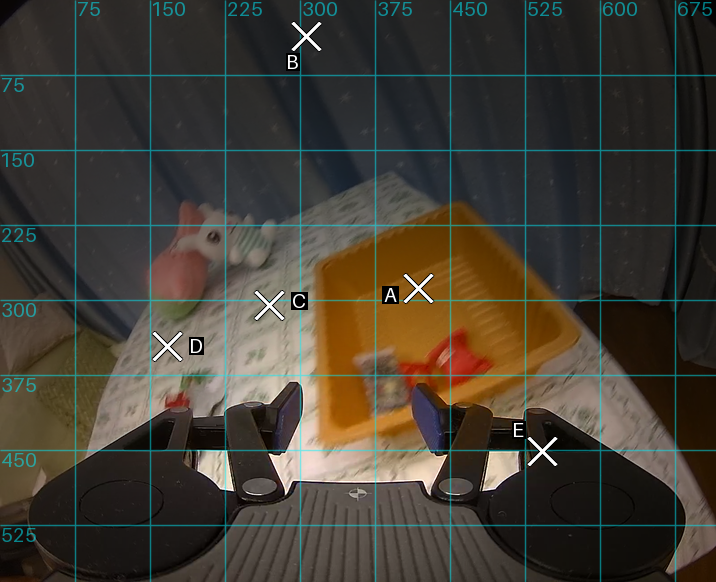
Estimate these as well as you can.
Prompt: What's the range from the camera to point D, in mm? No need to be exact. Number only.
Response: 588

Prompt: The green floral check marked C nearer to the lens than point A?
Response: Nope.

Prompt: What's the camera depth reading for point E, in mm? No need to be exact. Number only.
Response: 64

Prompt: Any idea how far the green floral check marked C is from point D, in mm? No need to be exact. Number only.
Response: 257

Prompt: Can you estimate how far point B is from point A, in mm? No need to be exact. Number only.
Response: 653

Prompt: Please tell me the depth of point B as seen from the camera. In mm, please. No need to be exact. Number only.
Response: 577

